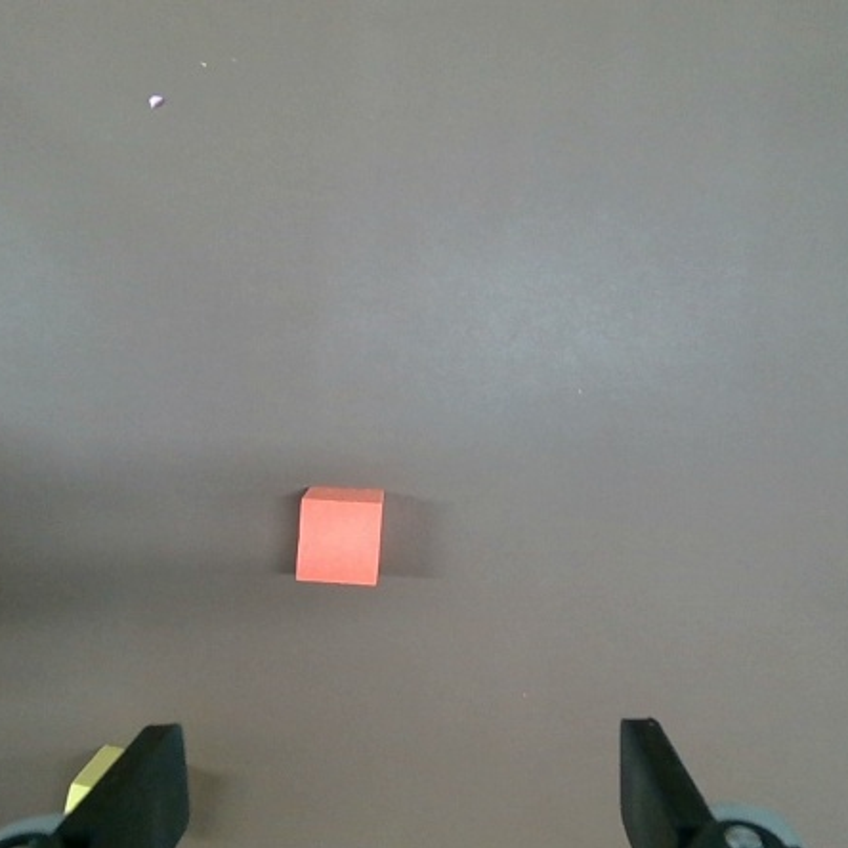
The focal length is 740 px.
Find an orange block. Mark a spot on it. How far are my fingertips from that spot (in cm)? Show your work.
Where the fingertips would meet: pixel (404, 730), depth: about 16.4 cm
Orange block: pixel (340, 516), depth: about 53.8 cm
Forward = object depth - fingertip depth = 53.8 - 16.4 = 37.4 cm
Right of the fingertips: about -7.1 cm
Down from the fingertips: about -2.0 cm
Total distance = sqrt(forward^2 + right^2 + down^2) = sqrt(37.4^2 + (-7.1)^2 + (-2.0)^2) = 38.1 cm
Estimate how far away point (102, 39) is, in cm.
54.9
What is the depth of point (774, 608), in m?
0.626
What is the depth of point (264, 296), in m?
0.576
